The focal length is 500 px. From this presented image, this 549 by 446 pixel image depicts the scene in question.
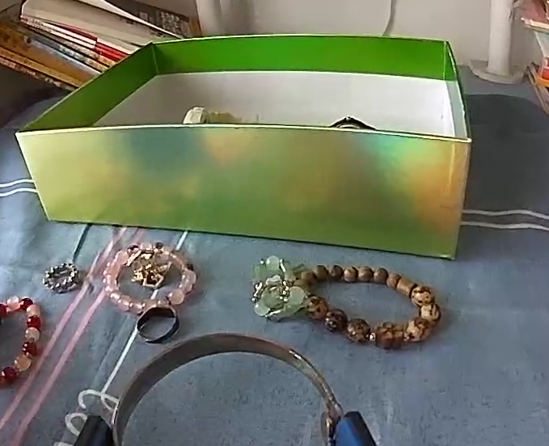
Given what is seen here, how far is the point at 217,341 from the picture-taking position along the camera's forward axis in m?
0.140

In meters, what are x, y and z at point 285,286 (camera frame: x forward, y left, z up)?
(0.250, -0.006, -0.032)

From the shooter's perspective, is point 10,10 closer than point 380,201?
No

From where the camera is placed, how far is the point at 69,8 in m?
0.487

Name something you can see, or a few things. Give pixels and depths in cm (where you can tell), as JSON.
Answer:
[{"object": "green flower clip", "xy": [279, 291], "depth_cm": 24.8}, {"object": "open green box", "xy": [251, 186], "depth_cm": 27.3}, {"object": "silver bangle", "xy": [226, 359]}]

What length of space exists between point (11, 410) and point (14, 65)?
0.493 metres

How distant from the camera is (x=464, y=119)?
24.5cm

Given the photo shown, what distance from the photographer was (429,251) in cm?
26.5

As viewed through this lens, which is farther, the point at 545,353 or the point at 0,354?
the point at 0,354

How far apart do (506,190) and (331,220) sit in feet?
0.464

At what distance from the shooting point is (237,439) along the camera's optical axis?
0.185 m

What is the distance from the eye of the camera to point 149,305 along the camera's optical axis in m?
0.250

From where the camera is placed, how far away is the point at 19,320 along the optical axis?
0.250 meters

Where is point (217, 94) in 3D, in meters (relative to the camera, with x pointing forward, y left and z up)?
(0.446, 0.050, 0.119)

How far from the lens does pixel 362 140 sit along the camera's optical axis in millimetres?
239

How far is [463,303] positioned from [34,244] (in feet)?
0.893

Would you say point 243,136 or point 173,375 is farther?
point 243,136

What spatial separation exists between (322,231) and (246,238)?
4.8 centimetres
